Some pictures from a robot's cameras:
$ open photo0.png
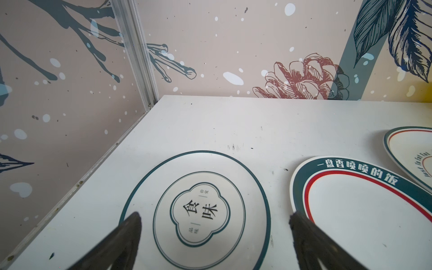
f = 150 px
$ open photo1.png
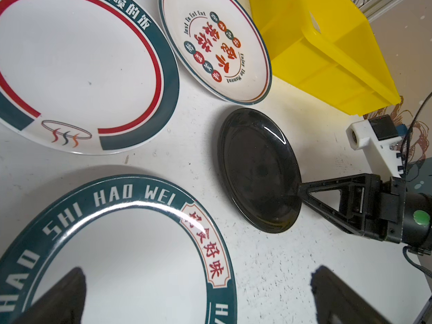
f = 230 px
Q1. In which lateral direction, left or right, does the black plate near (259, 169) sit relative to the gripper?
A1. Right

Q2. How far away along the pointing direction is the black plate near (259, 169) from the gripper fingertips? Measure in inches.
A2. About 7.8 inches

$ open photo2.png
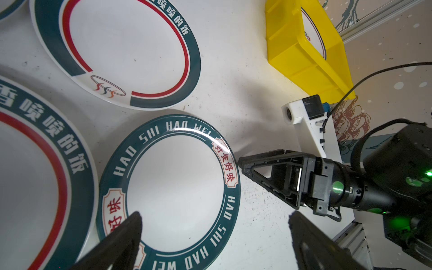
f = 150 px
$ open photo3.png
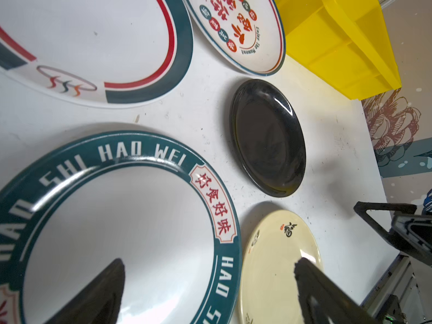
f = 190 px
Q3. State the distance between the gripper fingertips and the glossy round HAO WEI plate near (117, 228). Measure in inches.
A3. About 3.1 inches

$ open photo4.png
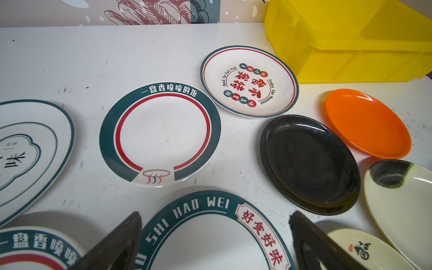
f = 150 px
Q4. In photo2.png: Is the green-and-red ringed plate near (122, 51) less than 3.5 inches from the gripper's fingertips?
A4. Nope

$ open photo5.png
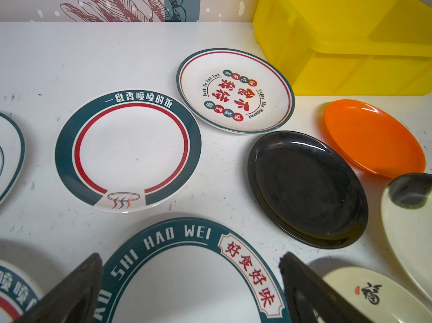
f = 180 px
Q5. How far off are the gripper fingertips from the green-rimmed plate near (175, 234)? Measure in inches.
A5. About 3.8 inches

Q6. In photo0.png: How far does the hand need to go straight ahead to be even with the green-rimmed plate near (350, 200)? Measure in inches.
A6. About 3.1 inches

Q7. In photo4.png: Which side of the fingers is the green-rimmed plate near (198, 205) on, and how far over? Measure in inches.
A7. Left: 0.7 inches

